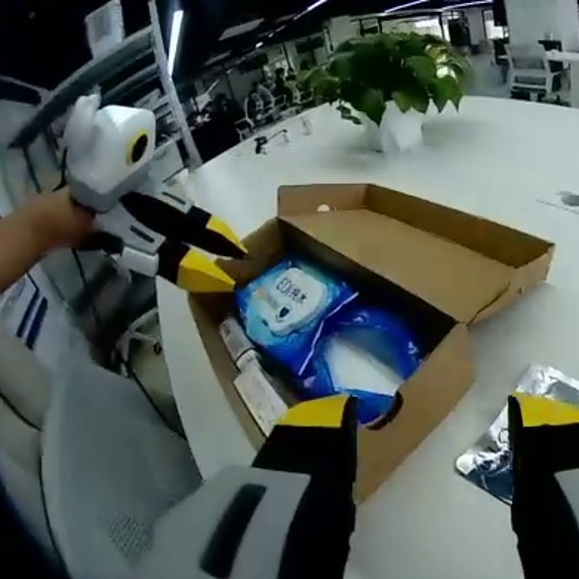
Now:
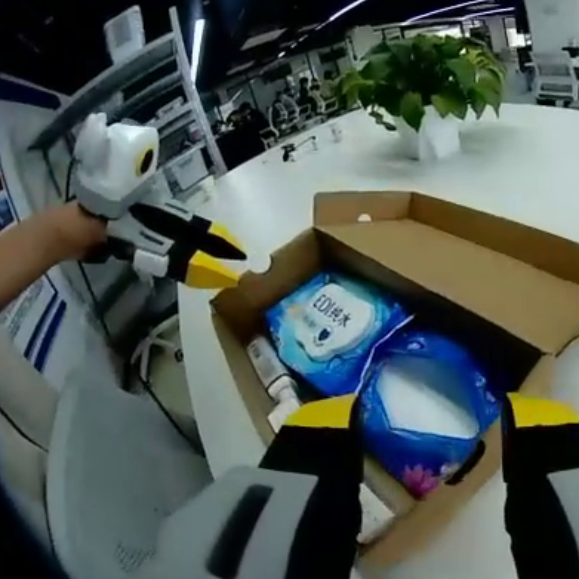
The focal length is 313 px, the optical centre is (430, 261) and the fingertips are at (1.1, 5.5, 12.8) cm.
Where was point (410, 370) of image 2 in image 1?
[354, 340]
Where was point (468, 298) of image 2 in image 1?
[405, 278]
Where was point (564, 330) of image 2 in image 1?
[482, 304]
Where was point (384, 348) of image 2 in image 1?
[332, 321]
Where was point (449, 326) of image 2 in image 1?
[388, 302]
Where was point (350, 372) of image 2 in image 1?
[303, 343]
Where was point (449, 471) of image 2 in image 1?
[375, 420]
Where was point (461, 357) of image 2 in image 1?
[395, 327]
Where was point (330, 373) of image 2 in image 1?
[288, 345]
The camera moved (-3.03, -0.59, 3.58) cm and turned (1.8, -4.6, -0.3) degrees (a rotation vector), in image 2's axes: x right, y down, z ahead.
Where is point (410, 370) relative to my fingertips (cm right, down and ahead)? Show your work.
In image 1: (354, 340)
Lens distortion: too large to triangulate
Estimated depth ≈ 21.8 cm
Right of the camera ≈ -1.4 cm
Down from the camera ≈ 8.0 cm
Offset = (right, down, depth) - fingertips = (-1.4, 8.0, 21.8) - (1.1, 5.5, 12.8) = (-2.5, 2.5, 9.0) cm
Between the fingers? no
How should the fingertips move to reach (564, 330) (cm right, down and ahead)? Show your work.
In image 1: (482, 304)
Lens distortion: too large to triangulate
Estimated depth ≈ 18.7 cm
Right of the camera ≈ 8.8 cm
Down from the camera ≈ 4.5 cm
Offset = (right, down, depth) - fingertips = (8.8, 4.5, 18.7) - (1.1, 5.5, 12.8) = (7.7, -1.0, 5.9) cm
Between the fingers? no
